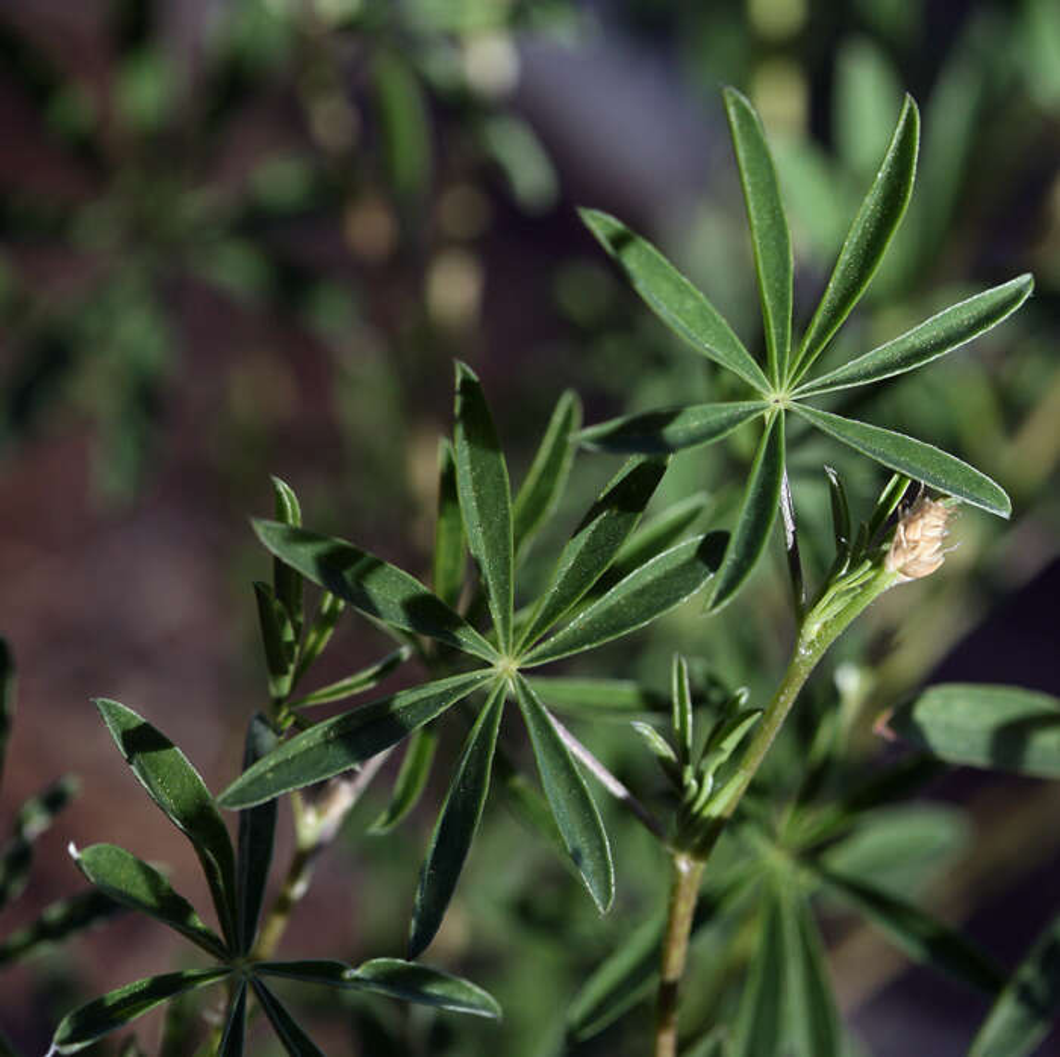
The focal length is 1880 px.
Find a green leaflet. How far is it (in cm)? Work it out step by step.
Location: (763, 227)
Edge pixels: (733, 88), (785, 376)
Span in the image = sqrt((785 - 733)^2 + (376 - 88)^2) = 293 px
Actual span: about 2.6 cm
Distance from the camera = focal length * actual span / span in the image = 1880 * 2.6 / 293 = 16.7 cm
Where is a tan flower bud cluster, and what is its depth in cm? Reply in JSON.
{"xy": [919, 539], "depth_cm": 15.0}
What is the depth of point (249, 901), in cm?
17.2
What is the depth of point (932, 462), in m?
0.15
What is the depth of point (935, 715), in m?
0.19
